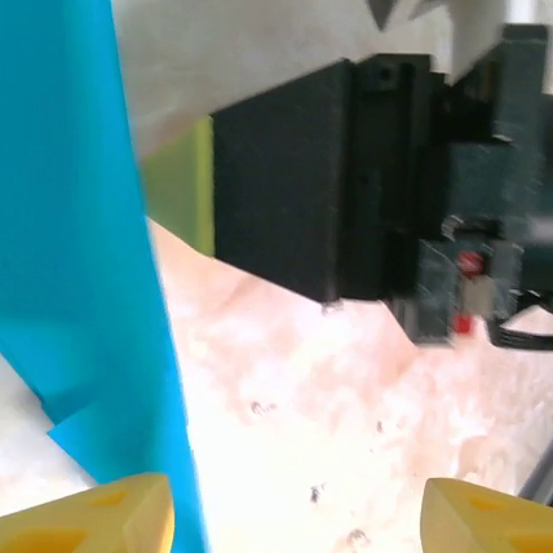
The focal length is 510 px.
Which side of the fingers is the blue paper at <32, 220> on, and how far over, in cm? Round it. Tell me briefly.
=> Best guess: 7cm left.
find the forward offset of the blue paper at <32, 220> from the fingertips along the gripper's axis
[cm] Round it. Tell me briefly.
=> The blue paper at <32, 220> is 6cm ahead.
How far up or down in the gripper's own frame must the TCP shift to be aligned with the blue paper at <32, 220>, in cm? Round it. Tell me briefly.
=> Go 4cm up.
